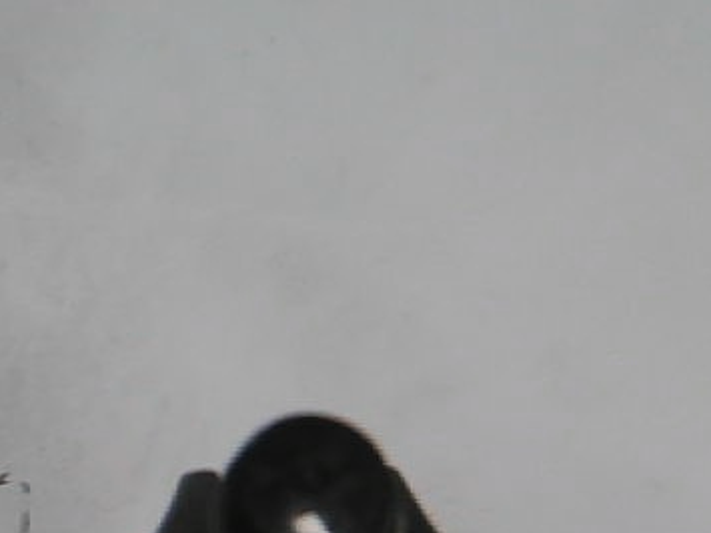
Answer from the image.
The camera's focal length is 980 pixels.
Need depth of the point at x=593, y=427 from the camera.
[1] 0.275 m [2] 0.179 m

1

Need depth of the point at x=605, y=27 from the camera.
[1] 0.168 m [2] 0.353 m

2

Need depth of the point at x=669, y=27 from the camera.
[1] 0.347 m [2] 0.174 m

1

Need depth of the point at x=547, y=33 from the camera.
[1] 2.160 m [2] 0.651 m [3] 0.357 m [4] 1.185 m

3

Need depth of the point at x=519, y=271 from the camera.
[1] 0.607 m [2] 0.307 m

2

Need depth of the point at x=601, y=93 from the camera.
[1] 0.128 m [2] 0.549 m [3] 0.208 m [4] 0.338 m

4

